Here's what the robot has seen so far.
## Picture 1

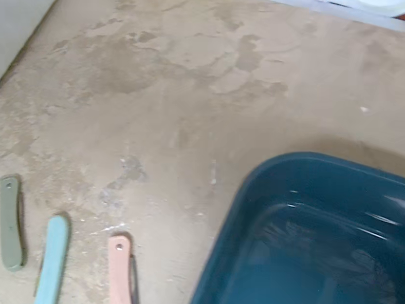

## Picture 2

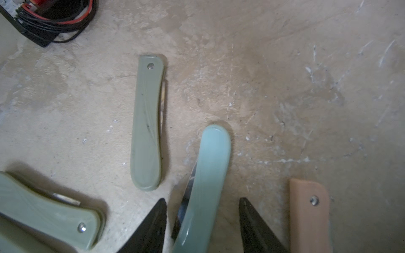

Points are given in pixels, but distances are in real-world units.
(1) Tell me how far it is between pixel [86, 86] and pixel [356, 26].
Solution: 237 mm
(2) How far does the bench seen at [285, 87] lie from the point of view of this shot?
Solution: 113 mm
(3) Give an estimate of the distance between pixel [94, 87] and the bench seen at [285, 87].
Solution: 162 mm
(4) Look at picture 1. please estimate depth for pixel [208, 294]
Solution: 241 mm
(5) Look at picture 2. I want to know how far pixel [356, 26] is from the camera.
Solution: 118 mm
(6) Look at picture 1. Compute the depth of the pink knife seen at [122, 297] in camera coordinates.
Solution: 268 mm
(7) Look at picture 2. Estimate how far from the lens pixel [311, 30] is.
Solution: 121 mm
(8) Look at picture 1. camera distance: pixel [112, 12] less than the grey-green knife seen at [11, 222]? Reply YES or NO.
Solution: NO
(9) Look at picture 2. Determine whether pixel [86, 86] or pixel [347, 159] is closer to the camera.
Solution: Pixel [347, 159]
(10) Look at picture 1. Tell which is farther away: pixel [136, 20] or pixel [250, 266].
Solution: Pixel [136, 20]
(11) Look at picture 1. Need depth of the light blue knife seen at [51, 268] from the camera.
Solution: 283 mm
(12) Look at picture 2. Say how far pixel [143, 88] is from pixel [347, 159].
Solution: 155 mm
